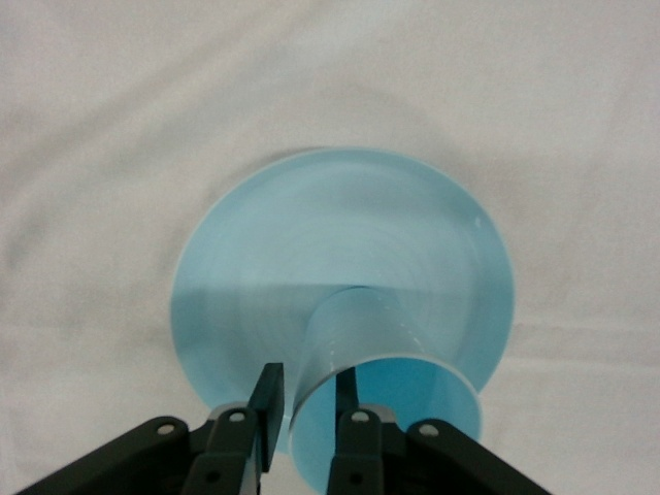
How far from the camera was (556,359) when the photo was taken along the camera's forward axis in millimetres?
258

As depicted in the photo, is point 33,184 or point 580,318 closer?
point 33,184

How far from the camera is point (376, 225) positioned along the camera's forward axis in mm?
217

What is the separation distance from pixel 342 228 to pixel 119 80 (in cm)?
13.0

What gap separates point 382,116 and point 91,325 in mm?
197

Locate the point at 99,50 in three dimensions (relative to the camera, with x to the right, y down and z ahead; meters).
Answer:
(-0.108, -0.094, 0.184)

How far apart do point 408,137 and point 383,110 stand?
1.9 centimetres

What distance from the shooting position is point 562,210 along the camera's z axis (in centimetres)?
22.7

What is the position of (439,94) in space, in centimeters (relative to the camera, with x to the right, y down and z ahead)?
(5.4, -8.0, 20.2)

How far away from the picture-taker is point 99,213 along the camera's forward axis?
0.675ft

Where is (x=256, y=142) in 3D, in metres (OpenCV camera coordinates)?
(-0.039, -0.055, 0.202)

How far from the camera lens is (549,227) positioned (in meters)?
0.230

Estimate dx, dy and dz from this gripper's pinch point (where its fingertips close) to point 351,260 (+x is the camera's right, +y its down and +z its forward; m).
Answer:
(0.020, -0.058, 0.058)

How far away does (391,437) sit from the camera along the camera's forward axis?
0.382 feet

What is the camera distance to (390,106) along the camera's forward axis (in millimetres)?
202

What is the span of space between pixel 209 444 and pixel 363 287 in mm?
137

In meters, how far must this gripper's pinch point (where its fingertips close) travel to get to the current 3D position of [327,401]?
0.015

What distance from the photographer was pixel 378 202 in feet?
0.701

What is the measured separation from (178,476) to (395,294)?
5.92 inches

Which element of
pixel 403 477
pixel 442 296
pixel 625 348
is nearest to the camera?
pixel 403 477

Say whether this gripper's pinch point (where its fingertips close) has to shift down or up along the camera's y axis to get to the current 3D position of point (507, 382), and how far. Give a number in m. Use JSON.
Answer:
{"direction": "down", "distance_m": 0.023}

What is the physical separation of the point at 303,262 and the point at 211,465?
13.8 cm

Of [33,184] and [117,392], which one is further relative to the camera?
[117,392]

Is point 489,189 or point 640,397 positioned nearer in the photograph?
point 489,189

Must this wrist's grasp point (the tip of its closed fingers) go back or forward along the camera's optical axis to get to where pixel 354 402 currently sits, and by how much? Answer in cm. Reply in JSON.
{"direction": "back", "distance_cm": 3.2}

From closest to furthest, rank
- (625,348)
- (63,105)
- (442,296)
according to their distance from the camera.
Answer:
1. (63,105)
2. (442,296)
3. (625,348)

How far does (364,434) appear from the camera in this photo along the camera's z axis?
4.34 inches
